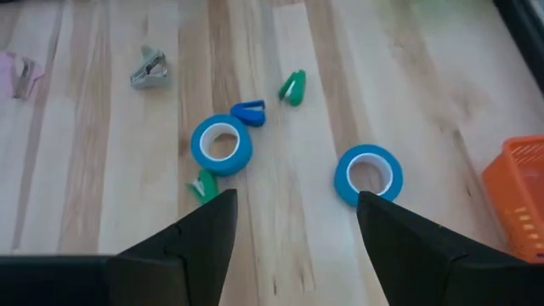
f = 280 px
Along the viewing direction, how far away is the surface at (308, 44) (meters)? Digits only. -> 0.345
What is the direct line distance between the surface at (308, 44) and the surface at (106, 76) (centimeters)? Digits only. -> 26.6
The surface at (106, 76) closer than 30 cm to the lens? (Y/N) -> N.
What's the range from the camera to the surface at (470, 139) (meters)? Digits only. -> 0.285
